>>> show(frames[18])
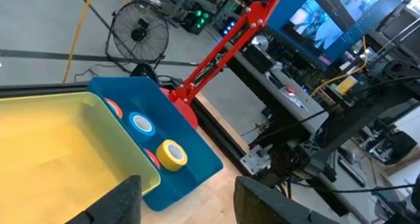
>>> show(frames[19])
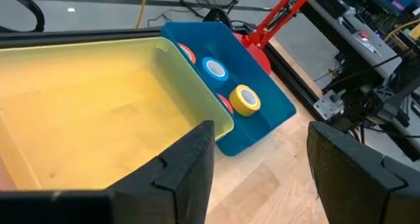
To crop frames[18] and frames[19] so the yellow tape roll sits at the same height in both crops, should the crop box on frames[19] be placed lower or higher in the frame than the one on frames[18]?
higher

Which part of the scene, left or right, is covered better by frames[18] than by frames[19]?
right

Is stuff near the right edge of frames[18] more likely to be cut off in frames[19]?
yes

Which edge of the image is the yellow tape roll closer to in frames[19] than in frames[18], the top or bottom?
top

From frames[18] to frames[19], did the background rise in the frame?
yes

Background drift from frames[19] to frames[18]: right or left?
left

